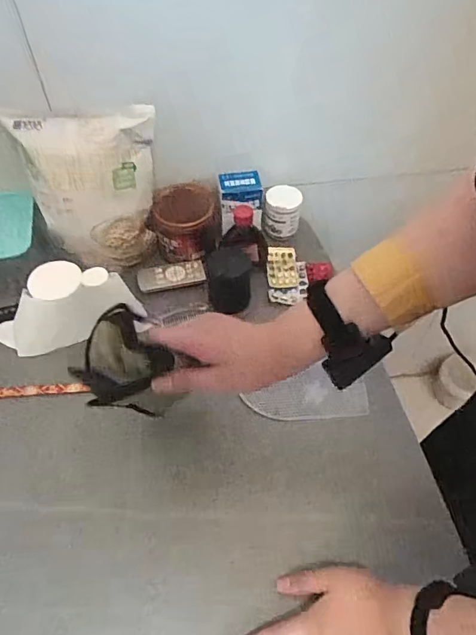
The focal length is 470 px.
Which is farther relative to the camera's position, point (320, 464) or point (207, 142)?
point (207, 142)

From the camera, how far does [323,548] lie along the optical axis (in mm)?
571

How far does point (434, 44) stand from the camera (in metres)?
0.721

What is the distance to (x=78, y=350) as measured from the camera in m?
0.703

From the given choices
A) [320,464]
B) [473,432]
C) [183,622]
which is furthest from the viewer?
[473,432]

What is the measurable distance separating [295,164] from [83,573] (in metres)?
0.742

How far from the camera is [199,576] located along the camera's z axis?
569mm

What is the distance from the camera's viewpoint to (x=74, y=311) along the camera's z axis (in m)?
0.669

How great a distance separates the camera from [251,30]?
608 mm

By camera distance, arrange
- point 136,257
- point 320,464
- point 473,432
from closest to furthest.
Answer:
1. point 320,464
2. point 473,432
3. point 136,257

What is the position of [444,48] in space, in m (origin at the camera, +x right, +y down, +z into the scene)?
(0.319, -0.416, 0.729)

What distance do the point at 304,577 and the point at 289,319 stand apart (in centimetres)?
28.1

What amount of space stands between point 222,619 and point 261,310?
1.376 ft

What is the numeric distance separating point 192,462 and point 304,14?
0.590 metres

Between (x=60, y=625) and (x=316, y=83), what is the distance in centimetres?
80.6

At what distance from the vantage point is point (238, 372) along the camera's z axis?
17.58 inches

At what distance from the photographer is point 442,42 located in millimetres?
721

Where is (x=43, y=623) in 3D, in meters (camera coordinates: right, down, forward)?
(-0.220, 0.347, 0.534)

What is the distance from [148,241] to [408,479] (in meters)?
0.511

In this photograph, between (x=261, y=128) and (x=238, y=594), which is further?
(x=261, y=128)

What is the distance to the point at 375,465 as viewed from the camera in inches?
24.00

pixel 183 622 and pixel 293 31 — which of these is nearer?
pixel 183 622

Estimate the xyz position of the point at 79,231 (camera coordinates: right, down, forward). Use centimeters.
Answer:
(-24.3, -13.1, 72.2)
